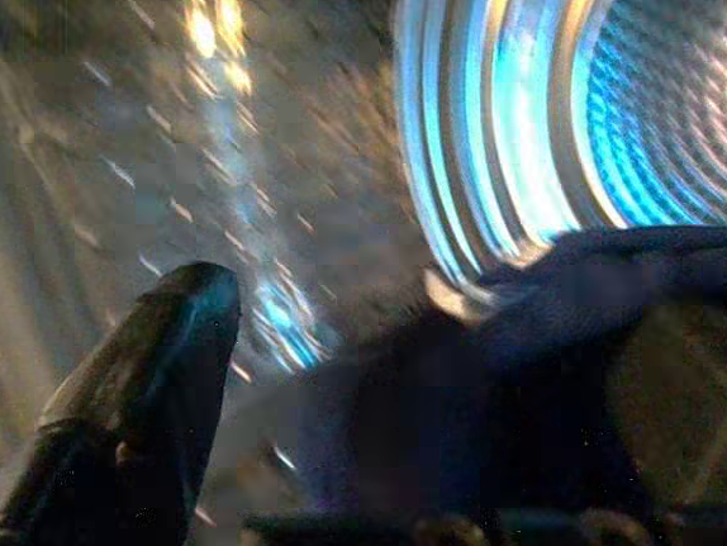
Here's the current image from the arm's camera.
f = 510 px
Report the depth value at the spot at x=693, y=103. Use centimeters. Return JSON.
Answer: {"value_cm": 38.4}
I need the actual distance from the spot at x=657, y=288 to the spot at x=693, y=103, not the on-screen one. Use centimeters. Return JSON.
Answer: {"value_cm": 37.6}
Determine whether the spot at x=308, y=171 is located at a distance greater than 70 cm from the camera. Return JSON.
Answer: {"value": false}
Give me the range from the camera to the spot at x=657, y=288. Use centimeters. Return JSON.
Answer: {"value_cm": 9.0}
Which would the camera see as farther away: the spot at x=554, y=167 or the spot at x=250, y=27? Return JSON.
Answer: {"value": "spot at x=554, y=167"}
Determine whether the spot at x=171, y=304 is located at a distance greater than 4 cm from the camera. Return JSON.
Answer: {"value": true}
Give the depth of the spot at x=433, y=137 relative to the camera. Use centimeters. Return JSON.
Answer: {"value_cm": 44.1}
